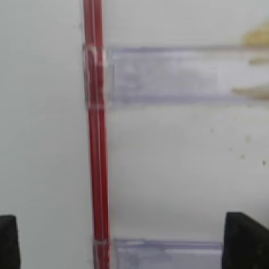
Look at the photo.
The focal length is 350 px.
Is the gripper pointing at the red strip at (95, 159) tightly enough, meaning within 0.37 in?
no
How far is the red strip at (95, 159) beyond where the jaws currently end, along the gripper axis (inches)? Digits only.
4.6
